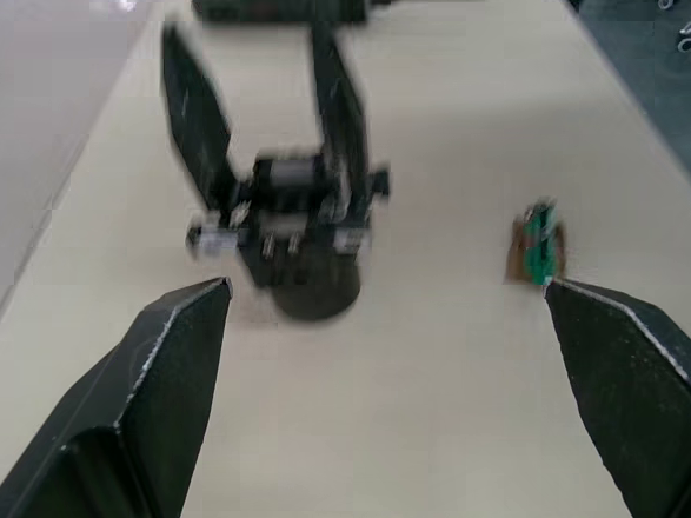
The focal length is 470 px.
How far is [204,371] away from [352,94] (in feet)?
0.340

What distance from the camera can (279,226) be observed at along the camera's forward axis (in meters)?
0.181

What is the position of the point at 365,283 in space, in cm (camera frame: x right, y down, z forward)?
(1.0, 1.2, 23.9)

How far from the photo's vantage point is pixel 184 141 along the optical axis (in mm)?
159

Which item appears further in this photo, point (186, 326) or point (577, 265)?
point (577, 265)

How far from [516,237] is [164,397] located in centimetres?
20.9

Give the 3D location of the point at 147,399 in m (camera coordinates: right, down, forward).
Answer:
(-0.027, 0.019, 0.063)

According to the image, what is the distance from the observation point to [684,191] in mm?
249

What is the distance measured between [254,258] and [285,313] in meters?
0.049

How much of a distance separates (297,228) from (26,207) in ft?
0.785

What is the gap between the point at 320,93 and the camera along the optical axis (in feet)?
0.493

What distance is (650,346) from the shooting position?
67 mm

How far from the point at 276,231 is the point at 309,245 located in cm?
1.4

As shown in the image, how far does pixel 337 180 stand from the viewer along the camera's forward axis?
18.0cm

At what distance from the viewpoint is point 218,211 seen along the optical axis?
18.6 centimetres

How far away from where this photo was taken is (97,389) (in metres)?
0.061

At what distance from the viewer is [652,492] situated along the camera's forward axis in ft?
0.219

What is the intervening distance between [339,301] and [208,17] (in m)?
0.349

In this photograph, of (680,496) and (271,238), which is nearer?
(680,496)

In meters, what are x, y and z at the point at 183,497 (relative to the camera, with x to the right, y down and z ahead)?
(-0.025, 0.037, 0.072)

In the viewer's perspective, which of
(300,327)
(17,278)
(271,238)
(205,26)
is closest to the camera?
(271,238)

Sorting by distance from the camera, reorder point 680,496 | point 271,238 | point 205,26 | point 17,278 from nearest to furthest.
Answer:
point 680,496 < point 271,238 < point 17,278 < point 205,26

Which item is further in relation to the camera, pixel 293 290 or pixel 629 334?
pixel 293 290
